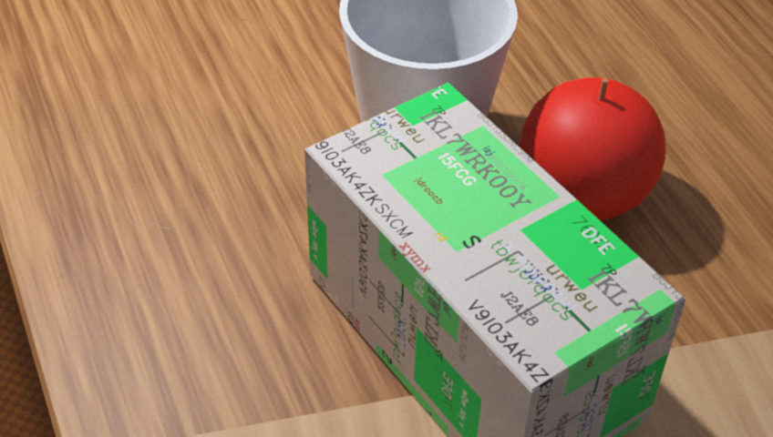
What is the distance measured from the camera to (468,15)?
546mm

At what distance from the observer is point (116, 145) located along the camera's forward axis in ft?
1.850

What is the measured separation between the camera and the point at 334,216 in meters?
0.461

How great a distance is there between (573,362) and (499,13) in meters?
0.190

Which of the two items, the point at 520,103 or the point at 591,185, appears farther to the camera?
the point at 520,103

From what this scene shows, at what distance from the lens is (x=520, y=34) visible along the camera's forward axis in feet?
2.043

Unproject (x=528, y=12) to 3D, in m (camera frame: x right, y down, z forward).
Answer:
(0.073, -0.106, 0.635)

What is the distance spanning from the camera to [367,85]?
1.686 feet

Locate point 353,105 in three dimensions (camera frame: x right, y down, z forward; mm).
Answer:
(-16, -54, 585)

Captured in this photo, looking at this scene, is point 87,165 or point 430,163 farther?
point 87,165

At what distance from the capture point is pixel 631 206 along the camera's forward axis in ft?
1.692

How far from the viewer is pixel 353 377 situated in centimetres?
47.9

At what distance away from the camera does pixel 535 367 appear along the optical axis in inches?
15.42

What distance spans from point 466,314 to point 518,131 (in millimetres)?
187

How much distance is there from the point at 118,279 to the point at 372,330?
0.111m

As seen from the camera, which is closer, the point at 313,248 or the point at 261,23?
the point at 313,248

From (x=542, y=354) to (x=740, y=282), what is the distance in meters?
0.155
